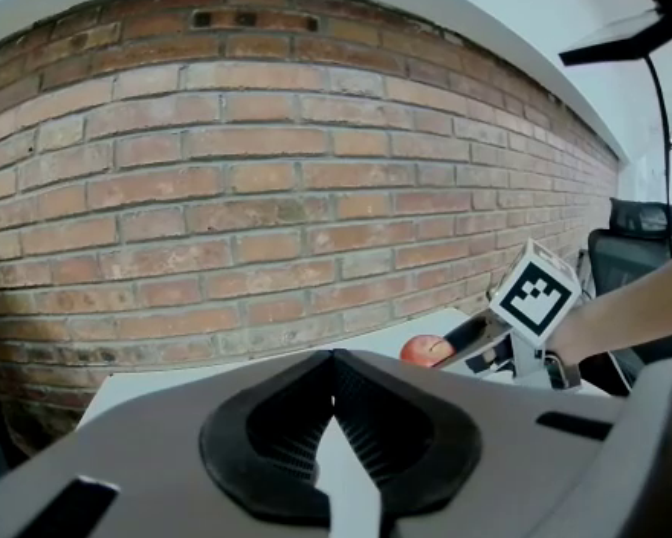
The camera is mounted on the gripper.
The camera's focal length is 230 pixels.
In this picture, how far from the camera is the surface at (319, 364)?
It's roughly 3.8 in from the lens.
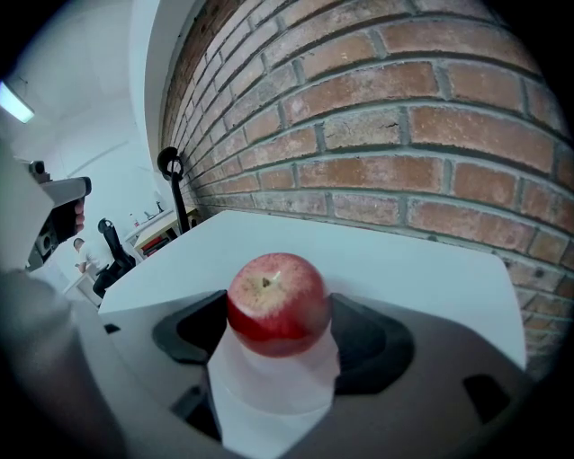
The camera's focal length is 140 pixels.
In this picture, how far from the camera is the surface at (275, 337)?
It's roughly 2.5 in from the lens.
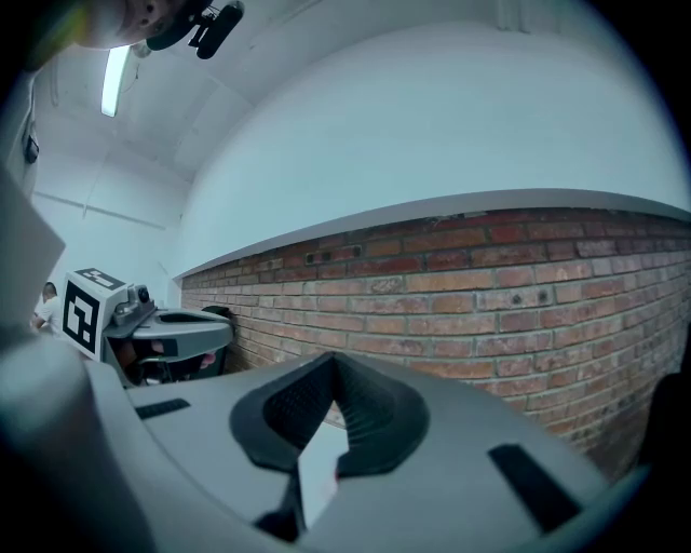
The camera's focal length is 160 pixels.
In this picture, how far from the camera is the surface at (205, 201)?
It's roughly 41.9 in from the lens.
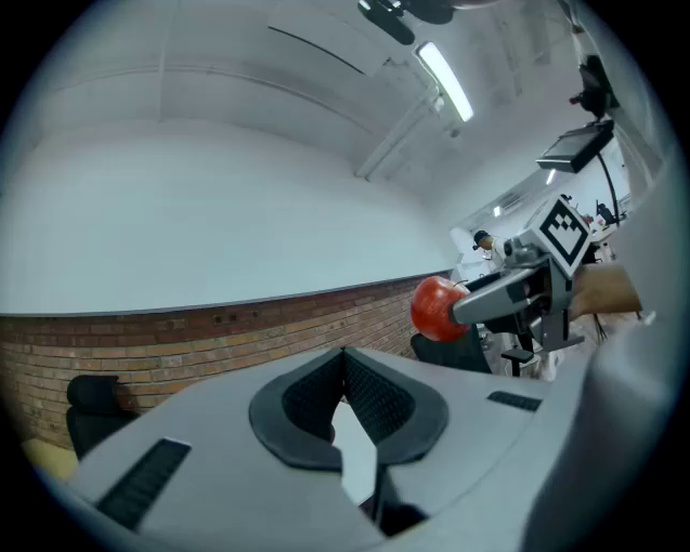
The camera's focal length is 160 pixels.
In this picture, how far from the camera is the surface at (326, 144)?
It's roughly 62.2 in from the lens.
